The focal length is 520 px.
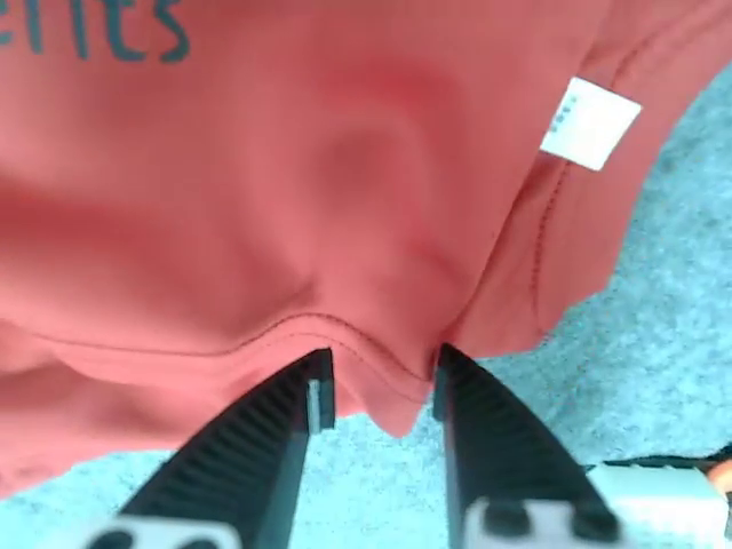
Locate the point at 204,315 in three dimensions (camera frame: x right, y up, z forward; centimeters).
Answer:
(-4.0, -1.0, 13.0)

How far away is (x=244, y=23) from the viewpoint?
0.104 meters

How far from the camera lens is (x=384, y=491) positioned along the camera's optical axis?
0.642ft

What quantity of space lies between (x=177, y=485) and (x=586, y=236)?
0.378 feet

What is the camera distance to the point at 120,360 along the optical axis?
133 millimetres

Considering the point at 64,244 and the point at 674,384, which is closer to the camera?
the point at 64,244

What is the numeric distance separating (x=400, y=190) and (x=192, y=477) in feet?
0.248

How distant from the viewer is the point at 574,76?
0.118 metres

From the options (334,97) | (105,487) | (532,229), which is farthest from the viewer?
(105,487)

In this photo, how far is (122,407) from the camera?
145 mm

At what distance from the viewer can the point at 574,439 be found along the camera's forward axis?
0.640 feet

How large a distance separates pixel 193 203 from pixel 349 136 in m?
0.039

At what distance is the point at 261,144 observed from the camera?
11.6 cm

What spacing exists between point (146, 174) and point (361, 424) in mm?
107

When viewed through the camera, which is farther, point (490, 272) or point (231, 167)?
point (490, 272)

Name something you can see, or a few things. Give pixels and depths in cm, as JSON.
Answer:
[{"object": "white label", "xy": [589, 116], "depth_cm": 12.2}]

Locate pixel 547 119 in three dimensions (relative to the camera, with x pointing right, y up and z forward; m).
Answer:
(0.043, 0.037, 0.122)

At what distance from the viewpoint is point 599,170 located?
0.430 ft
